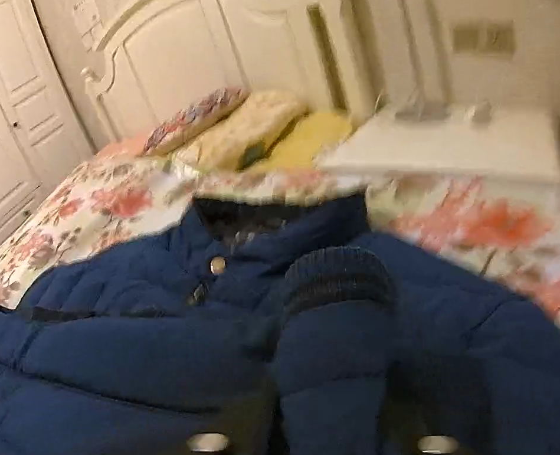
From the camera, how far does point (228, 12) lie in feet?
3.606

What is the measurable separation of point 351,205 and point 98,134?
7.459 ft

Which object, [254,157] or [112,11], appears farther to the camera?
[112,11]

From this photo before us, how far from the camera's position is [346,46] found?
3.142 feet

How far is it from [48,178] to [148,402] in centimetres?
237.2

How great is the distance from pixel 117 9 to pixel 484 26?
1.534 meters

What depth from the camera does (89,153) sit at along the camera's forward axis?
222.0 centimetres

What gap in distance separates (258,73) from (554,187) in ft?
3.603

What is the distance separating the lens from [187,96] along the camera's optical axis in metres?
1.449

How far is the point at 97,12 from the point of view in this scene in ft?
4.764

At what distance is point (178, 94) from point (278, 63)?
1.780ft

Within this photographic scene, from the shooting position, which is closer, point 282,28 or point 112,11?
point 282,28

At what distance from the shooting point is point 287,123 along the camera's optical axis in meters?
1.090

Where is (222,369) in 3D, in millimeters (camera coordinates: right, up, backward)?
(-26, -60, -147)

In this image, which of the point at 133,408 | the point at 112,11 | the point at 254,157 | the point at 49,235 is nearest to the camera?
the point at 133,408

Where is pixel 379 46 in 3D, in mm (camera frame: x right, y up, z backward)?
(274, 546, -958)

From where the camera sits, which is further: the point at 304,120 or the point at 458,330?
the point at 304,120

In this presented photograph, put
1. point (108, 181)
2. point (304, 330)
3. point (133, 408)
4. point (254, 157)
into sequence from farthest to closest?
point (254, 157) > point (108, 181) > point (133, 408) > point (304, 330)

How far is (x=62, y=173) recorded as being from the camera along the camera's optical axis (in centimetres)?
206.9

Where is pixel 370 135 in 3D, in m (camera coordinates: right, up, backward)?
(0.227, 0.243, -0.900)

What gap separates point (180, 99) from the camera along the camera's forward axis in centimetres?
147.9

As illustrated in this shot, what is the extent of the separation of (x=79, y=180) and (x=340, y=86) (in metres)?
0.817

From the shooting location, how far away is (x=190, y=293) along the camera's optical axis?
0.284m
